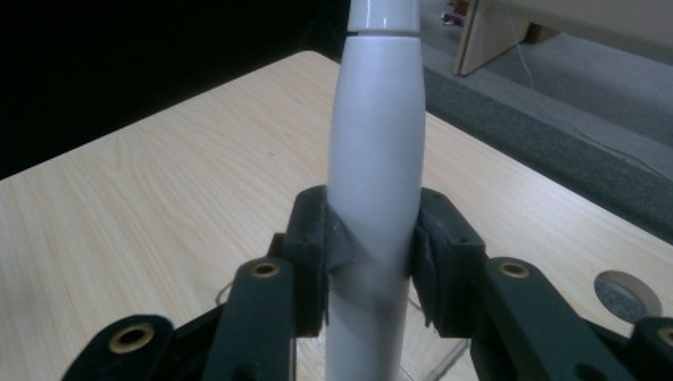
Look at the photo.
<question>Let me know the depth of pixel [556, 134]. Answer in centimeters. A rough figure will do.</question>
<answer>146 cm</answer>
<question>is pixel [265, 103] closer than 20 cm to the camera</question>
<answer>nope</answer>
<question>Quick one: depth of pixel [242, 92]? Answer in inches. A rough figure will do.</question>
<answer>21 in</answer>
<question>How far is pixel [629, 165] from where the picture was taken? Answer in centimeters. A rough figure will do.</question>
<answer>133 cm</answer>
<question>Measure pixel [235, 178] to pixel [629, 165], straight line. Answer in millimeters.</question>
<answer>1560 mm</answer>
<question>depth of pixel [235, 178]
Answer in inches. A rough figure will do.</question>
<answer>16 in</answer>
